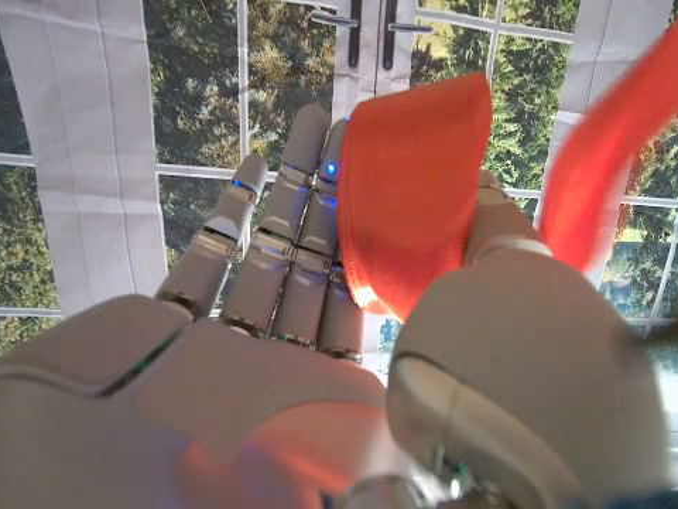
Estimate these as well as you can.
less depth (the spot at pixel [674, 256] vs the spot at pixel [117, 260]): The spot at pixel [117, 260].
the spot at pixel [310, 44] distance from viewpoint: 40.7 centimeters.
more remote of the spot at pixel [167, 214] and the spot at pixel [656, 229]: The spot at pixel [656, 229].
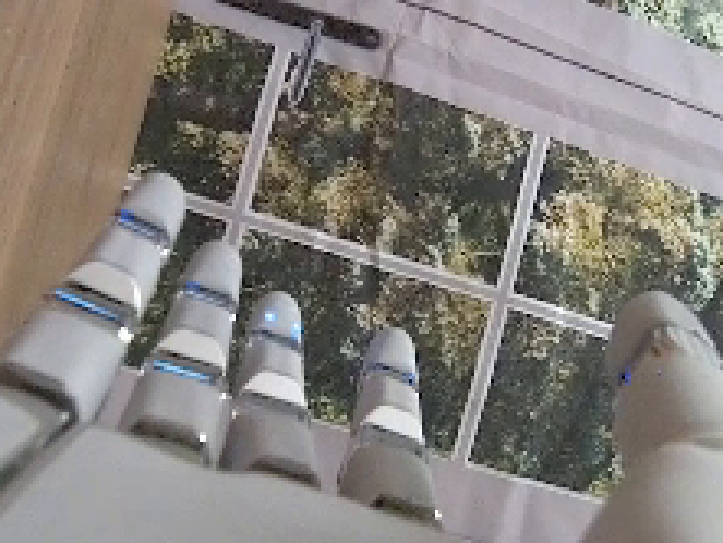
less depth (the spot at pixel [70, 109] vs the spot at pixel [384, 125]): The spot at pixel [70, 109].
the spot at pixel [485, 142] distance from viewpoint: 53.7 centimeters.
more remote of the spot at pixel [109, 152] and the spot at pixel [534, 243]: The spot at pixel [534, 243].
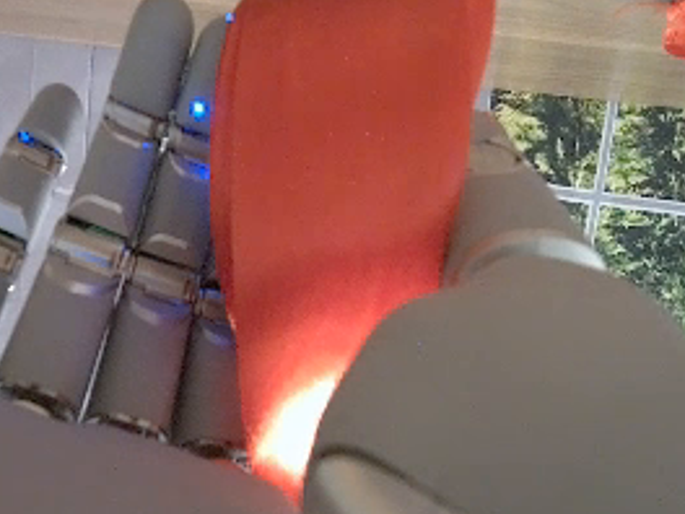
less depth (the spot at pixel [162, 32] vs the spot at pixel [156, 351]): The spot at pixel [156, 351].
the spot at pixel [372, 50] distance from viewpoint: 10.3 centimeters.
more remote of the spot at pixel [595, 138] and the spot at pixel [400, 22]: The spot at pixel [595, 138].
